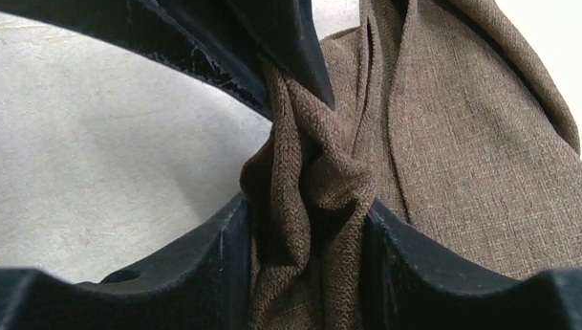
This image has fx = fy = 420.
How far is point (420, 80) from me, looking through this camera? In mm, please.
170 mm
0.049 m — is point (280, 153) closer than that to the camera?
no
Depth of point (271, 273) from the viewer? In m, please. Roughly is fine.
0.12 m
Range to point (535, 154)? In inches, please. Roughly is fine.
6 in
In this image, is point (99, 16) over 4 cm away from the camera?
yes
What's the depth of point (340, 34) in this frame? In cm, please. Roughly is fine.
18 cm
